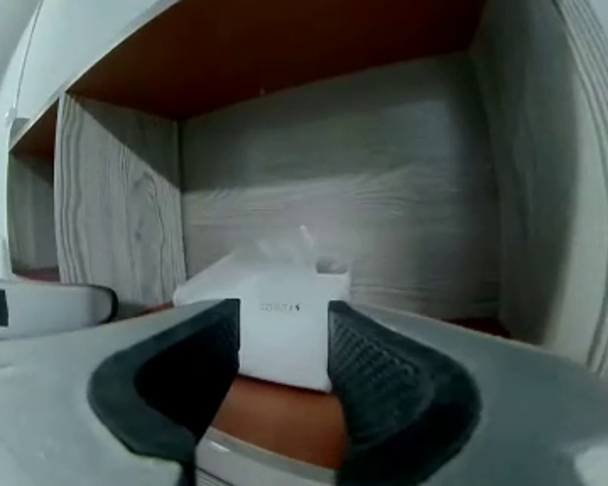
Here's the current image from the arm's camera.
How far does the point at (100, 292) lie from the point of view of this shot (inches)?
5.0
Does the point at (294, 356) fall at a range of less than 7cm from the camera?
No.
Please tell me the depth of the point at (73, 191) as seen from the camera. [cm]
15.5
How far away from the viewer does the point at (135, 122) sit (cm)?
19.8
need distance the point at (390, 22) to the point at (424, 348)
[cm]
16.4
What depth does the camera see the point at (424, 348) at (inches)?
2.9
